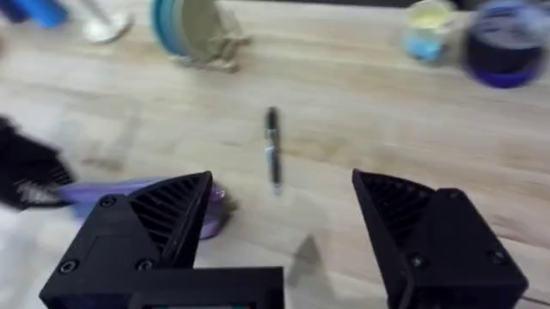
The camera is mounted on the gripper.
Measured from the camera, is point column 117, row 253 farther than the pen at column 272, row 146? No.
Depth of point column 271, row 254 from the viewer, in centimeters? 40.7 centimeters.
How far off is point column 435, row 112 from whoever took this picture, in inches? 17.6 inches.
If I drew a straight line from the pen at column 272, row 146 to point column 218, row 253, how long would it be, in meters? 0.168 meters.
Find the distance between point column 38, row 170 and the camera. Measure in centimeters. 39.8 centimeters.
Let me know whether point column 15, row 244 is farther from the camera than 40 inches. No.
